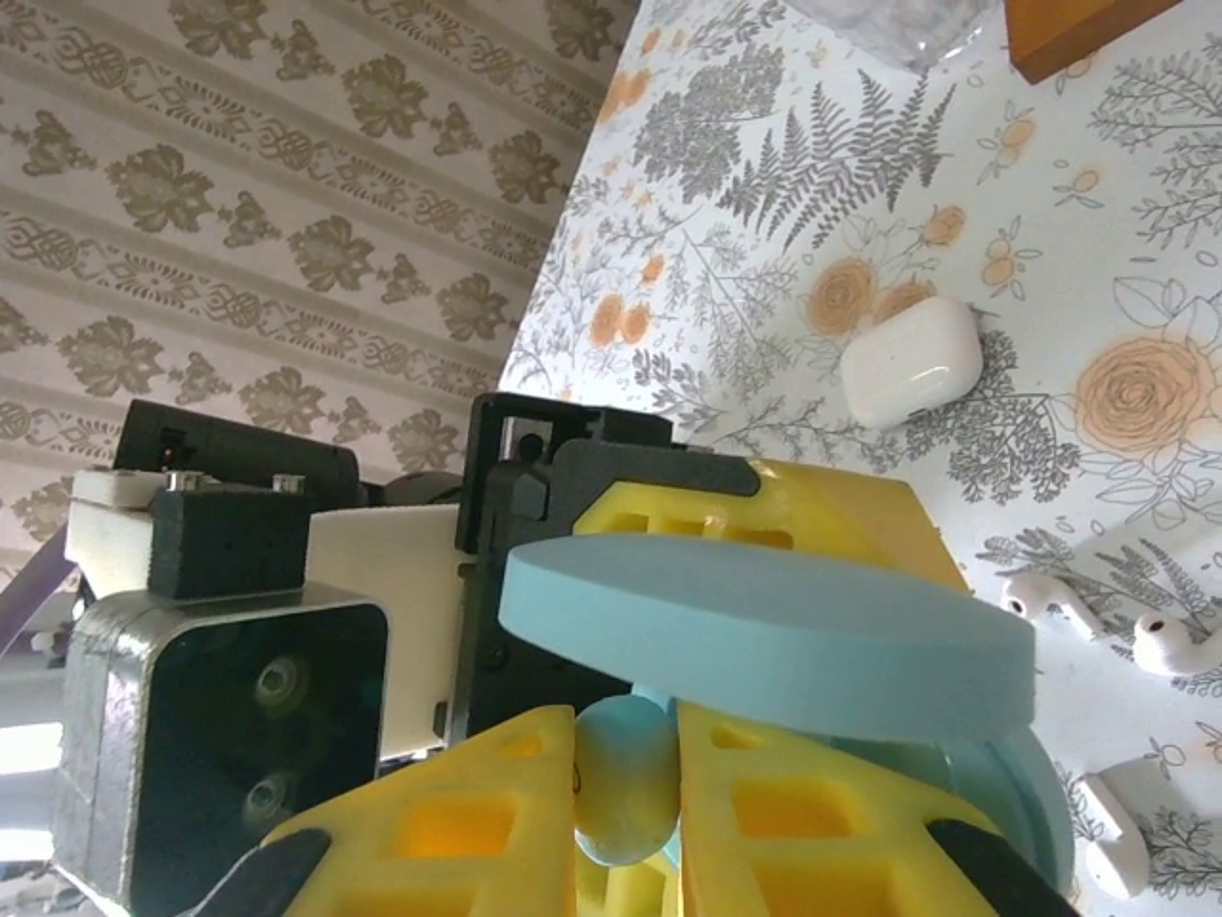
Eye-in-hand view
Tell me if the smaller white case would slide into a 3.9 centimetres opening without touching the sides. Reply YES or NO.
NO

